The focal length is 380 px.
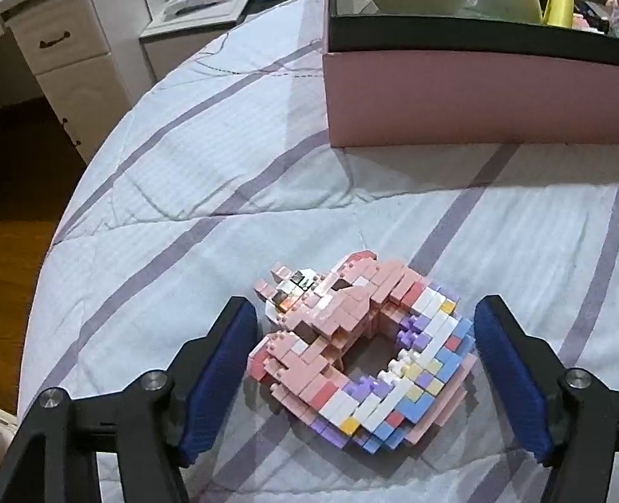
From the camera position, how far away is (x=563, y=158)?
0.138 m

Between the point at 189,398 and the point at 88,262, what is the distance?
3.50 inches

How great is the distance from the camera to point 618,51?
0.100m

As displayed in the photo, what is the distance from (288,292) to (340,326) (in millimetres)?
22

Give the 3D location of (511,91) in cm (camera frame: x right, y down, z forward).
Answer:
(7.8, -6.1, 12.5)

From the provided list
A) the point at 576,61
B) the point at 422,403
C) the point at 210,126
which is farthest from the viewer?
the point at 210,126

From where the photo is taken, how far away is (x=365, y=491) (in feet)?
0.285

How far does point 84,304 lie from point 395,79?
14.2cm

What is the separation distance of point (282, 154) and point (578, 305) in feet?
0.414

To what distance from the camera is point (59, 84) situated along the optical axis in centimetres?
81.1

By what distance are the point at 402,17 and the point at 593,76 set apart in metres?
0.085

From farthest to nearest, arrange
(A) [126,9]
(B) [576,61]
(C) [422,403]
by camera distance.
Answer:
1. (A) [126,9]
2. (B) [576,61]
3. (C) [422,403]

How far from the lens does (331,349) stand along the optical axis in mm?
98

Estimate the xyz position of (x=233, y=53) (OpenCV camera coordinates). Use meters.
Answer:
(-0.049, -0.116, 0.205)

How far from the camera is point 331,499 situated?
8.7cm

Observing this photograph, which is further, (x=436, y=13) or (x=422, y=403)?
(x=436, y=13)

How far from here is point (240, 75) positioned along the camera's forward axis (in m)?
0.191

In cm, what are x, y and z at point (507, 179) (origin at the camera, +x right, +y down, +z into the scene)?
(7.8, -2.7, 13.6)

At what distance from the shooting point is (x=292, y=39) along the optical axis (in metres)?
0.208

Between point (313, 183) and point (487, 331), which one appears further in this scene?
point (313, 183)

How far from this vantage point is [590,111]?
0.126 meters

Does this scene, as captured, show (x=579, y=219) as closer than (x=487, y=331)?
No

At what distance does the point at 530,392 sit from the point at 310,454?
58 mm
